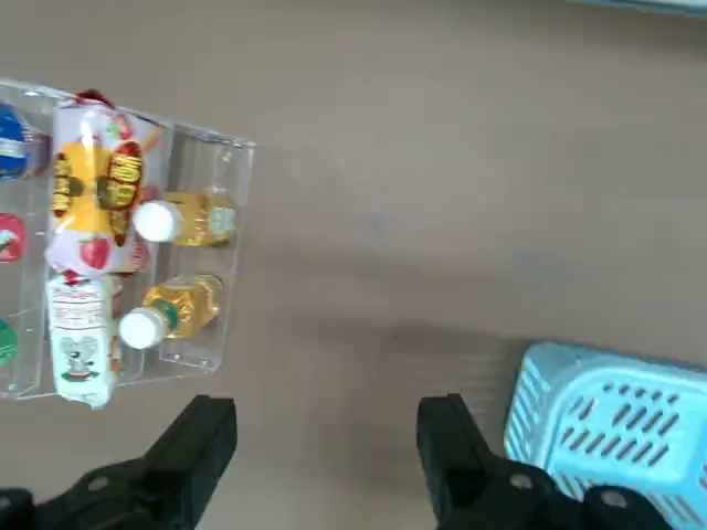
Of the point at x=431, y=81 and the juice bottles seen at x=166, y=315, which sits deeper in the scene? Answer in JSON.
Answer:
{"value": "point at x=431, y=81"}
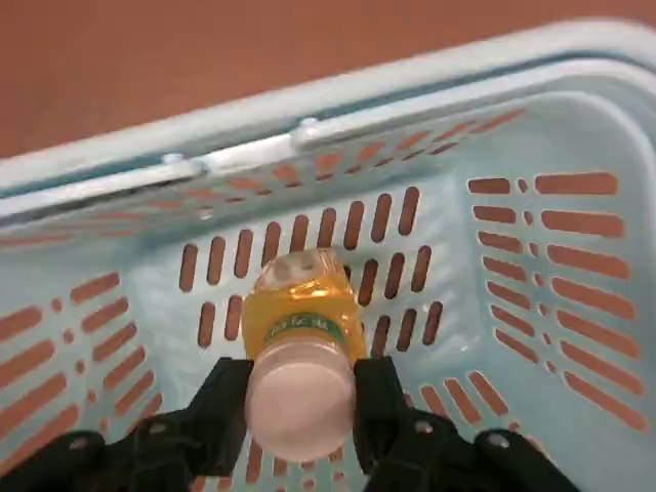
Of the point at x=477, y=295 and the point at x=103, y=221, which sits deeper in the scene? Answer in JSON.
Answer:
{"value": "point at x=477, y=295"}
